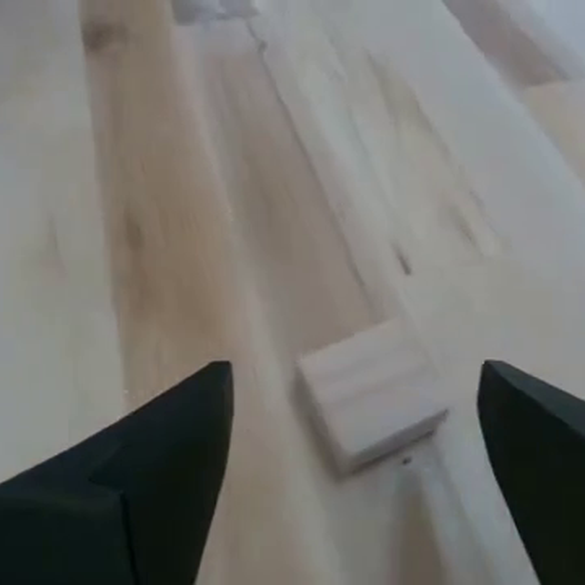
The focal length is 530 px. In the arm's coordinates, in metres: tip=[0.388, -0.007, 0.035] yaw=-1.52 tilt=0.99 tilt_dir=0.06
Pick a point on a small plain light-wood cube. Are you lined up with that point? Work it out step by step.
Small plain light-wood cube: pixel (371, 395)
Going straight down, the gripper lands at: (354, 435)
Error right in the picture ≈ 0.006 m
Error up in the picture ≈ 0.011 m
Picture right, in the arm's axes = (cos(yaw), sin(yaw)) = (cos(-1.52), sin(-1.52)) = (0.051, -0.999)
Picture up, in the arm's axes = (-sin(yaw), cos(yaw)) = (0.999, 0.051)
Move = error right × picture right + error up × picture up = 0.006 × (0.051, -0.999) + 0.011 × (0.999, 0.051) = (0.011, -0.005) m
New position = tip + move = (0.388, -0.007) + (0.011, -0.005) = (0.399, -0.012) m
Distance to move = √(0.011² + (-0.005)²) = 0.012 m
Lined up (within 0.02 m)? 0.012 < 0.02, so yes
